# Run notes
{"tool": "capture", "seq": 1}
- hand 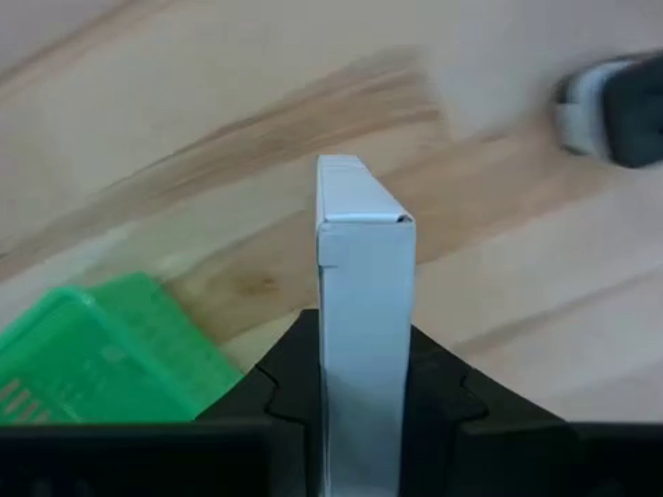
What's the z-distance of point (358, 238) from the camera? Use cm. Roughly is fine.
7 centimetres
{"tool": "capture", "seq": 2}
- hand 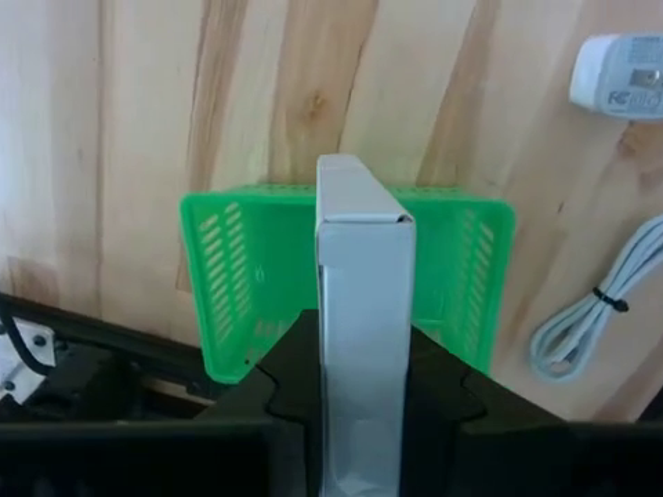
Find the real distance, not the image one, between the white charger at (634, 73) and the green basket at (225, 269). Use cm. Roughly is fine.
21 centimetres
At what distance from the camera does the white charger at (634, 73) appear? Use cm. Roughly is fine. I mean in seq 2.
19 centimetres
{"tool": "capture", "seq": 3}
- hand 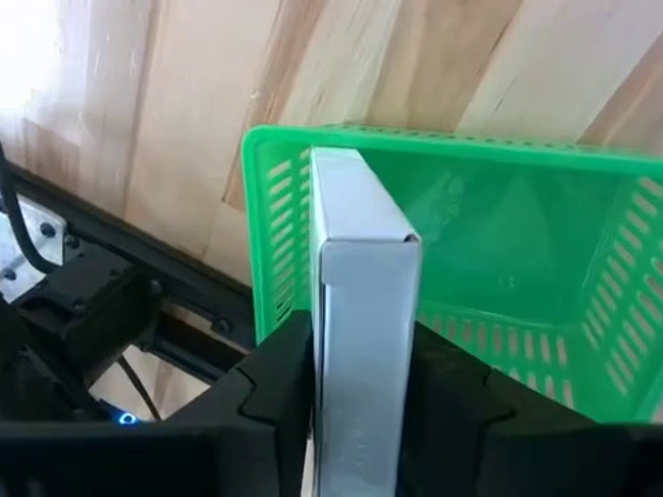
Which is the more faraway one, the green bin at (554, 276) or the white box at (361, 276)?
the green bin
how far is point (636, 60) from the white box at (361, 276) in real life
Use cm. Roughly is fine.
17 centimetres
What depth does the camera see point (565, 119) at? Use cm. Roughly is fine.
19 centimetres
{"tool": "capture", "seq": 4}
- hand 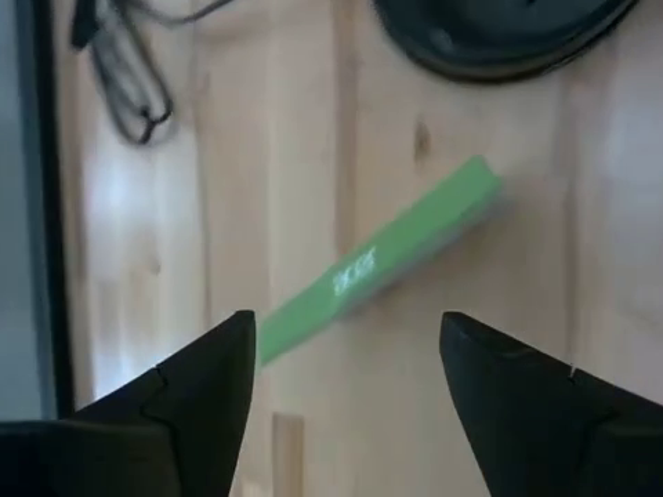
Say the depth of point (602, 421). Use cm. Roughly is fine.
6 centimetres
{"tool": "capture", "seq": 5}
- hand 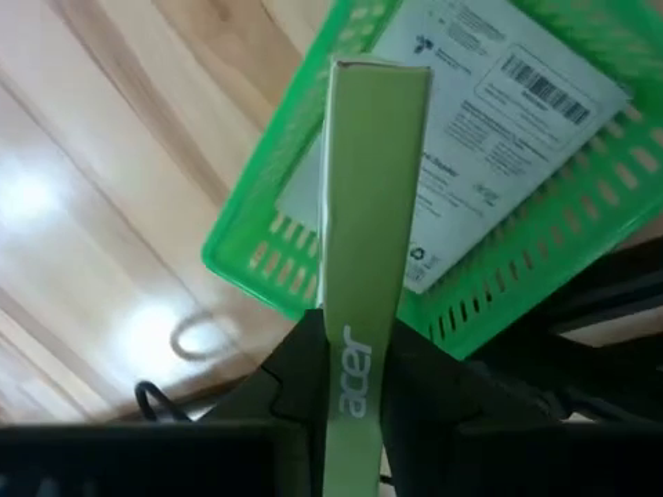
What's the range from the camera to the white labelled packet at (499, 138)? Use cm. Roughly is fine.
18 centimetres
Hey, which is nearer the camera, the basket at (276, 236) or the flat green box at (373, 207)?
the flat green box
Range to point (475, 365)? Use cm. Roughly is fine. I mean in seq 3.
8 centimetres
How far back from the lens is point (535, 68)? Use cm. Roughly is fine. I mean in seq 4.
21 centimetres
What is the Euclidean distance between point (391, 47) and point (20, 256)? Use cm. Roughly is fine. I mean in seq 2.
29 centimetres
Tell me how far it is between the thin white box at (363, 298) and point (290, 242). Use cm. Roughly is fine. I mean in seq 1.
13 centimetres
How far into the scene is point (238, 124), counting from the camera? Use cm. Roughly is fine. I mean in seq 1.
18 centimetres
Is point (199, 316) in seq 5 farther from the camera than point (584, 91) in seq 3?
yep
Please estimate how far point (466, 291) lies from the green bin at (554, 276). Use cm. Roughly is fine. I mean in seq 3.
4 centimetres
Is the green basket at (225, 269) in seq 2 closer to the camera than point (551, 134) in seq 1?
nope
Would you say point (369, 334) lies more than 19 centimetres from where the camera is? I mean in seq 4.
yep
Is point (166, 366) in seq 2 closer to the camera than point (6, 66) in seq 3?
nope
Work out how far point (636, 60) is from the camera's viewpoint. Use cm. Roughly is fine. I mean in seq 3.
17 centimetres
